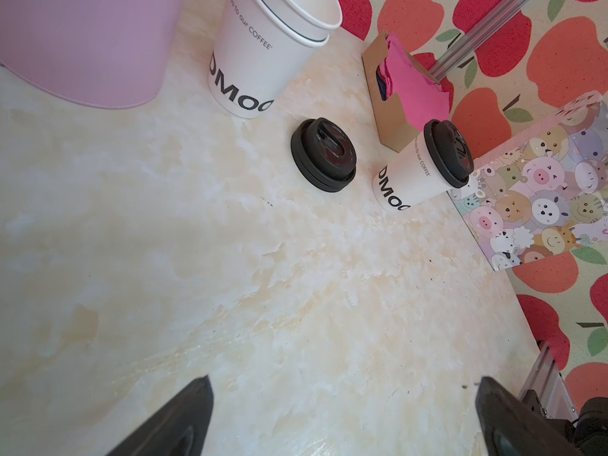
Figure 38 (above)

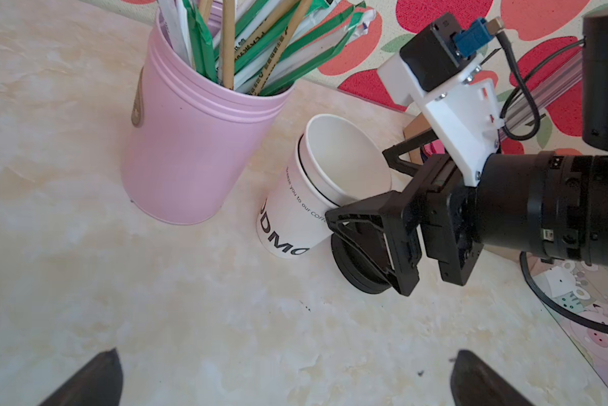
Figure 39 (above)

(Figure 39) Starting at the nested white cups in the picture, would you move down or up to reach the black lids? down
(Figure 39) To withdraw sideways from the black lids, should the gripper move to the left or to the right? left
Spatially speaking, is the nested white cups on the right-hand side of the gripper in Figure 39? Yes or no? Yes
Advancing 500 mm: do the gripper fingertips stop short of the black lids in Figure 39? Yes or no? No
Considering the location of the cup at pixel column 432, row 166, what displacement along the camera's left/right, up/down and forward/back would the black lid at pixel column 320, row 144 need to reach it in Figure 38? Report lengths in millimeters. 133 to the right, 21 down, 12 forward
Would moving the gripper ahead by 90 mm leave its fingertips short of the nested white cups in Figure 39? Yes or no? Yes
